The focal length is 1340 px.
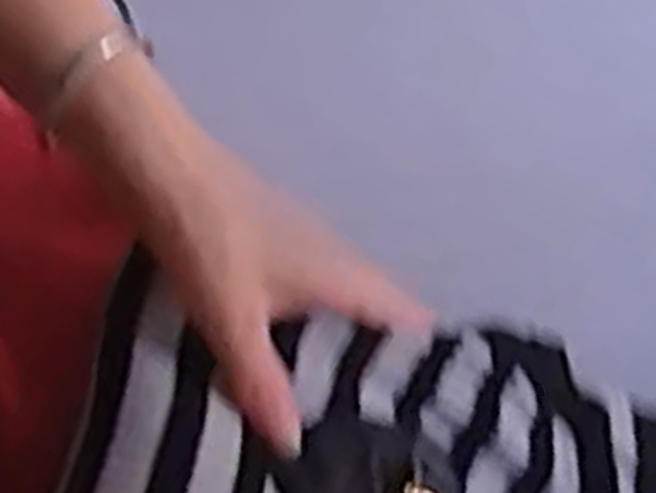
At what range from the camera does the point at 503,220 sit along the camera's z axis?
1.255m

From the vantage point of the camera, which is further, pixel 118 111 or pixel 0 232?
pixel 0 232

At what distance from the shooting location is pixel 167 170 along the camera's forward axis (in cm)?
45.7

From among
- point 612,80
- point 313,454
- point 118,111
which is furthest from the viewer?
point 612,80

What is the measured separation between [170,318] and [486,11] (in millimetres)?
865

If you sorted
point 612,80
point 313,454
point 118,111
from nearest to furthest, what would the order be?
point 118,111
point 313,454
point 612,80

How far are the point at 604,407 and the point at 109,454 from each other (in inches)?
8.48

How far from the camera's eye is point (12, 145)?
0.553 m

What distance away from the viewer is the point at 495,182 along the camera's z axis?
1.266 m

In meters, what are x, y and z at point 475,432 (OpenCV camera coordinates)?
(0.058, 0.074, 0.539)

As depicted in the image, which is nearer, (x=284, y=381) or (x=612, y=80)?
(x=284, y=381)

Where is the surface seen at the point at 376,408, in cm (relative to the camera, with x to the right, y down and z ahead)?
(1.8, 6.3, 52.0)

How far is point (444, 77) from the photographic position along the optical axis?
4.220ft

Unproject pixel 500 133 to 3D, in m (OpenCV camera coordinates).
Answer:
(0.160, -0.106, 1.272)

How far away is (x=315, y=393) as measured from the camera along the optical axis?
506 mm

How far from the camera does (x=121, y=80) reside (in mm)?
450

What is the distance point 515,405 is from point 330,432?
0.082m

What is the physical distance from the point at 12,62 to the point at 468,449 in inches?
9.14

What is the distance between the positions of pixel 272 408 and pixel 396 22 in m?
0.852

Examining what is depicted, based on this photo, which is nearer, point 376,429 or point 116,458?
point 116,458

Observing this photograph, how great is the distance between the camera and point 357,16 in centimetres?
129.5

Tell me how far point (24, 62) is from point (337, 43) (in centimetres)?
85.7

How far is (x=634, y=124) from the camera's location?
1262mm
